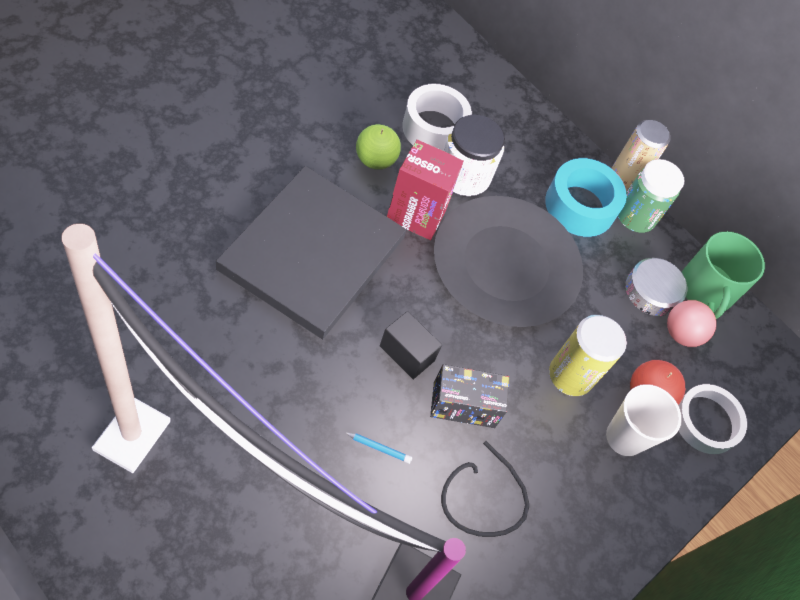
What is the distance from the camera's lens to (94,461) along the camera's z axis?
1053 mm

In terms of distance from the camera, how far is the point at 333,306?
118.3 cm

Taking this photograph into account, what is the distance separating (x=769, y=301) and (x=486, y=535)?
0.819 meters

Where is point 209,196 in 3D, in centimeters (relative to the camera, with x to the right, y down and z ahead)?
(-27.6, -15.0, 126.5)

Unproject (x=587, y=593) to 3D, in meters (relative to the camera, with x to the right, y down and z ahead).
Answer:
(0.231, 0.361, 1.076)

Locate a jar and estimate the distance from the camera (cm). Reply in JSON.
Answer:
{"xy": [475, 152], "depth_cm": 126.1}

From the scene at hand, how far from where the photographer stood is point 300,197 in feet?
4.138

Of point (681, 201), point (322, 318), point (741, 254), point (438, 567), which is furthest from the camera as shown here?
point (681, 201)

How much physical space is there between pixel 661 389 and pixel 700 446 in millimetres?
124

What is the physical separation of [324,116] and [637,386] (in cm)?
62.9

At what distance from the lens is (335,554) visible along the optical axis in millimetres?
1047

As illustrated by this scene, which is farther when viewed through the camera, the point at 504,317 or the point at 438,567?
the point at 504,317

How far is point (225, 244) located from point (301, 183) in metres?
0.144

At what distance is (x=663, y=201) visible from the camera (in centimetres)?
128.9

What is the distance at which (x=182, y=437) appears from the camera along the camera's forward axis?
1.085 metres

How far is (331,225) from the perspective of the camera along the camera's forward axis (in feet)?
4.090

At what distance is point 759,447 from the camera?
121.6cm

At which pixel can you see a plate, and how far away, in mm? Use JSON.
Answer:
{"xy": [508, 261], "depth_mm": 1293}
